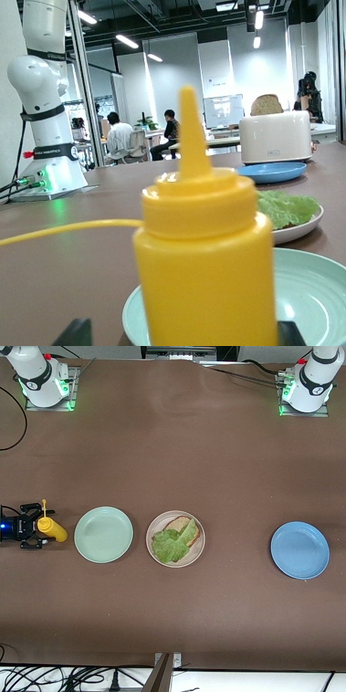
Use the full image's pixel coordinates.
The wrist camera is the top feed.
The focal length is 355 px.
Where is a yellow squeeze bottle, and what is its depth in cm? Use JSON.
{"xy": [203, 282], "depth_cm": 10.2}
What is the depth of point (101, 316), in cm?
33.6
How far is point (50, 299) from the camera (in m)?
0.384
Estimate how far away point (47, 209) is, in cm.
87.1
